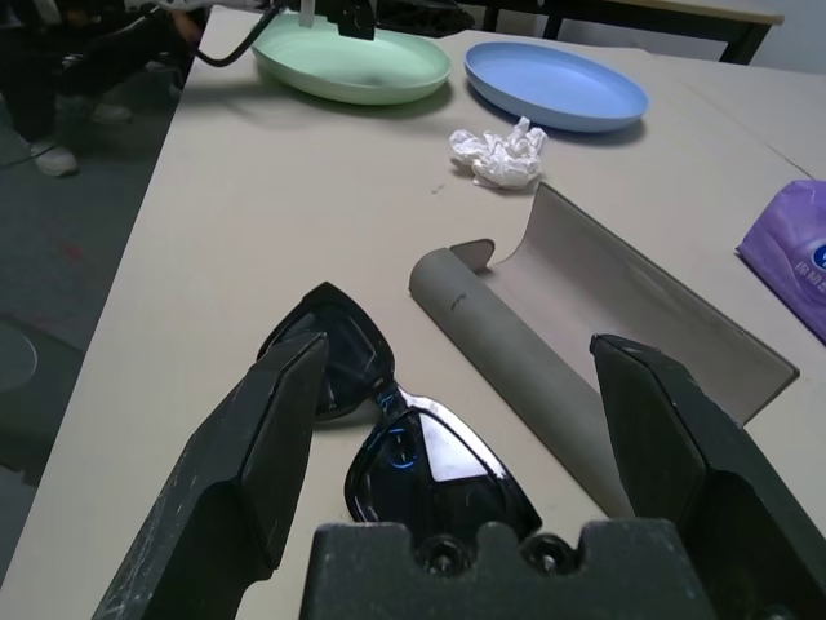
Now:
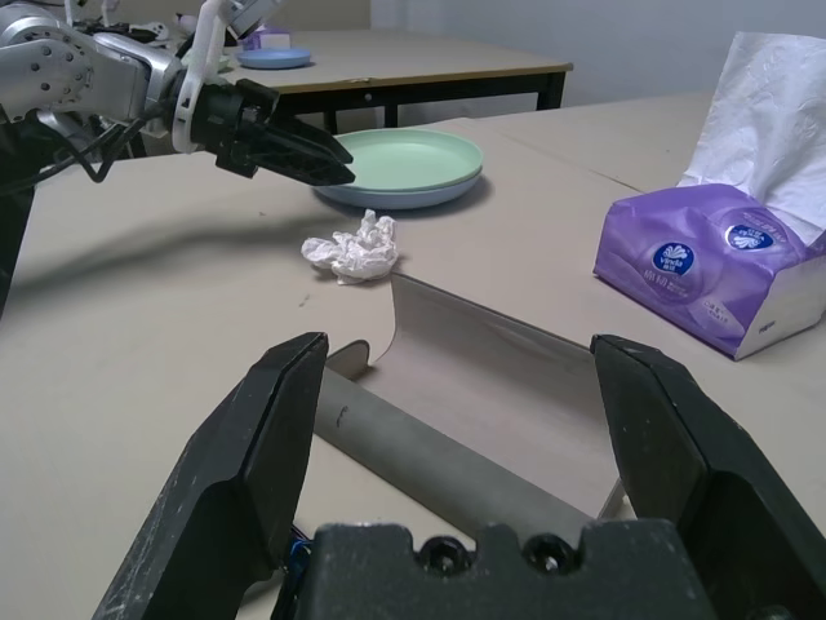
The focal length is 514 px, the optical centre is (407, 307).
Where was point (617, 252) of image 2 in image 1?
[774, 235]
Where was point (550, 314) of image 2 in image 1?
[677, 276]
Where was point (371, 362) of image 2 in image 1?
[490, 264]
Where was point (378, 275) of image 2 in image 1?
[514, 186]
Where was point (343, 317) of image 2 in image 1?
[472, 215]
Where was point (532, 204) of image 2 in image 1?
[689, 161]
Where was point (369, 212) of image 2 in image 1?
[524, 120]
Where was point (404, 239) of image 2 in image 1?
[547, 159]
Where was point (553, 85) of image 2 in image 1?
[749, 38]
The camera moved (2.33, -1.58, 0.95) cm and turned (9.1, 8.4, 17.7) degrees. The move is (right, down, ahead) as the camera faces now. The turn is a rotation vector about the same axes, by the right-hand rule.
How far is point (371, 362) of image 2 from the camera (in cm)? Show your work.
Match in image 1: (490, 264)
Lens distortion: small
Without the rotation = (490, 264) rotated by (-9.1, -8.4, -17.7) degrees = (411, 333)
Parallax in x = 411 - 371 = 40 px
Pixels from centre = 411 - 407 = 4 px
Depth = (focal length · move right - pixels from centre · move ahead) / parallax = (514 · 2.33 - 4 · 0.95) / 40 = (1197.62 - 3.8) / 40 = 1193.82 / 40 = 29.8 cm
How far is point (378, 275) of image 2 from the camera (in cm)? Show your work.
Match in image 1: (514, 186)
Lens distortion: small
Without the rotation = (514, 186) rotated by (-9.1, -8.4, -17.7) degrees = (409, 256)
Parallax in x = 409 - 378 = 31 px
Pixels from centre = 409 - 407 = 2 px
Depth = (focal length · move right - pixels from centre · move ahead) / parallax = (514 · 2.33 - 2 · 0.95) / 31 = (1197.62 - 1.9) / 31 = 1195.72 / 31 = 38.6 cm
